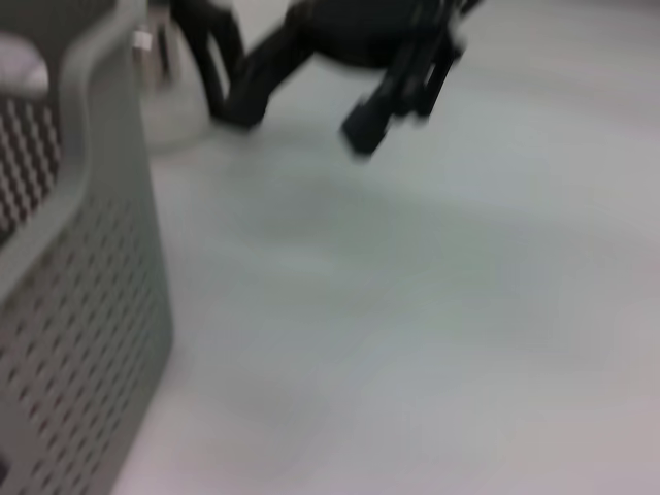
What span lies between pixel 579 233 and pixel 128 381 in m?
0.33

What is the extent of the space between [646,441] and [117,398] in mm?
264

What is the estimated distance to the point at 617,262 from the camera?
43.5 cm

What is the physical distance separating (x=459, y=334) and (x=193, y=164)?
0.25 metres

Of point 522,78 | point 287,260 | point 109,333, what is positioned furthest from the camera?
point 522,78

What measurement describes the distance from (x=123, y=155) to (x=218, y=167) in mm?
263

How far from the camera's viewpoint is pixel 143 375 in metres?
0.30

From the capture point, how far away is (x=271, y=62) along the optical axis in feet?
1.34

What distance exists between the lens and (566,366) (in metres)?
0.36

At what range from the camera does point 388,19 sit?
0.36 m

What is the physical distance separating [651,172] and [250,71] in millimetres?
338

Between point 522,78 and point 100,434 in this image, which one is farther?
point 522,78

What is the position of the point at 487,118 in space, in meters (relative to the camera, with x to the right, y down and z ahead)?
(0.150, -0.122, 0.578)

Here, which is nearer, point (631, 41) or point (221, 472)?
point (221, 472)

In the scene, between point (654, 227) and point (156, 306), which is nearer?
point (156, 306)

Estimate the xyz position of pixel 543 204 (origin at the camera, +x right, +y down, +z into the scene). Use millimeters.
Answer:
(168, -36, 482)

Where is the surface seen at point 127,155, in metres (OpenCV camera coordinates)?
(-0.074, -0.037, 0.240)

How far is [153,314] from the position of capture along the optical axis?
0.975 ft

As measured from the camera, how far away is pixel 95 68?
0.663ft

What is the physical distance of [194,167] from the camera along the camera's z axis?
1.620ft

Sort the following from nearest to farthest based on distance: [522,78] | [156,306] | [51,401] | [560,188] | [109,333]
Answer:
1. [51,401]
2. [109,333]
3. [156,306]
4. [560,188]
5. [522,78]

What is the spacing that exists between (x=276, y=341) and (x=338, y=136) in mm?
235

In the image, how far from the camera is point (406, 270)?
16.45 inches
